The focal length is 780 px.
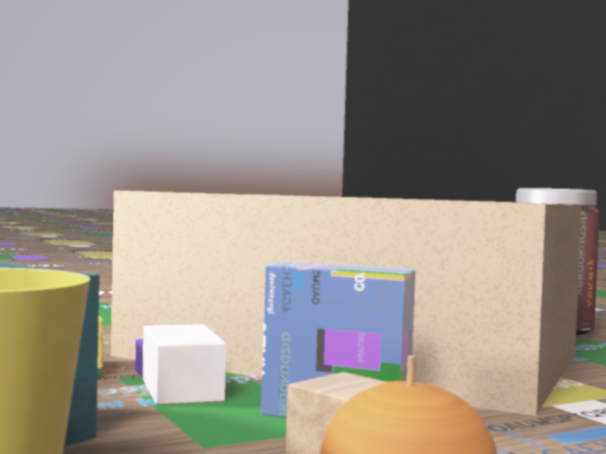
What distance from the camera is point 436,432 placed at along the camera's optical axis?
0.809 ft

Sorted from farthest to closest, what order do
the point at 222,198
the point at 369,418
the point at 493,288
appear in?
1. the point at 222,198
2. the point at 493,288
3. the point at 369,418

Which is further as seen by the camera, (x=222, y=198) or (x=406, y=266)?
(x=222, y=198)

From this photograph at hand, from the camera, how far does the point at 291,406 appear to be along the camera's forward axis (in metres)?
0.345

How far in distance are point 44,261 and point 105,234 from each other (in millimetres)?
848

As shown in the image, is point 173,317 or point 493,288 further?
point 173,317

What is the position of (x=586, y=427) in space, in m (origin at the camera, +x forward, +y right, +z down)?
(0.425, 0.154, 0.108)

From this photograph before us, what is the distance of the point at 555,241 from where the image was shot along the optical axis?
48.6cm

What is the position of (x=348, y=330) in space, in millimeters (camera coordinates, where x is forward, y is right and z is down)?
(411, 24, 54)

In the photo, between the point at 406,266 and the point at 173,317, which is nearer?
the point at 406,266

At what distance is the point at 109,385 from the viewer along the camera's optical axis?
0.484m

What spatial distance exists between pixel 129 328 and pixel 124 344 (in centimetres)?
1.3

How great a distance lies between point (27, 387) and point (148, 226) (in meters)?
0.302

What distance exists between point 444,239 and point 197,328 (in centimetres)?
16.3

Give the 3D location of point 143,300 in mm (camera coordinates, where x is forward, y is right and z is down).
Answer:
(557, -113, 52)

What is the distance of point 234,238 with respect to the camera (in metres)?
0.525

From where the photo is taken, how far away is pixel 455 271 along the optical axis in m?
0.462

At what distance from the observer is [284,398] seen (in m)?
0.424

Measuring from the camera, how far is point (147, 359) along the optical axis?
48.1 cm

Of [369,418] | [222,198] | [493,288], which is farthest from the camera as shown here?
[222,198]

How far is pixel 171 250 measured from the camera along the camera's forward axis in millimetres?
546

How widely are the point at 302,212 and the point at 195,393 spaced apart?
13.3cm

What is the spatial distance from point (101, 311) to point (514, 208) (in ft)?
1.535
